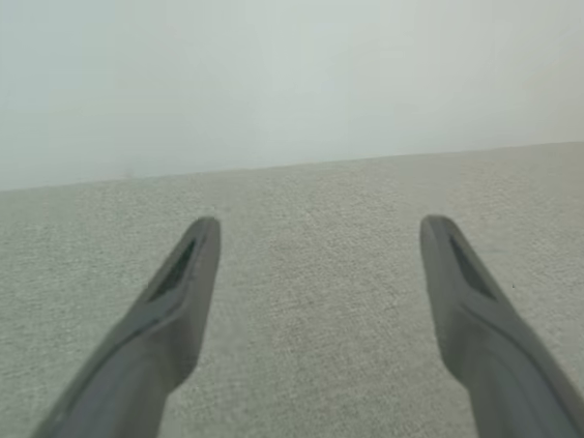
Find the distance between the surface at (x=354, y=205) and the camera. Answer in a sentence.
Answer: Along the camera's viewing axis, the surface at (x=354, y=205) is 29.9 centimetres out.
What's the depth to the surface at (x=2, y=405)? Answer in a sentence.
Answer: The camera sees the surface at (x=2, y=405) at a depth of 15.8 centimetres.
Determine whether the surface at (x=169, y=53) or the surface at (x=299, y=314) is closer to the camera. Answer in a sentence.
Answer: Of the surface at (x=299, y=314) and the surface at (x=169, y=53), the one nearer the lens is the surface at (x=299, y=314).
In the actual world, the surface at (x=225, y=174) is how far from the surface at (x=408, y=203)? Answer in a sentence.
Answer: The real-world distance between the surface at (x=225, y=174) and the surface at (x=408, y=203) is approximately 12.0 centimetres.
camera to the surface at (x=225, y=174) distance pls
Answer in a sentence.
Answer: In this image, the depth of the surface at (x=225, y=174) is roughly 33.6 centimetres.
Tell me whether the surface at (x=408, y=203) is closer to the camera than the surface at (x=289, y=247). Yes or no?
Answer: No.
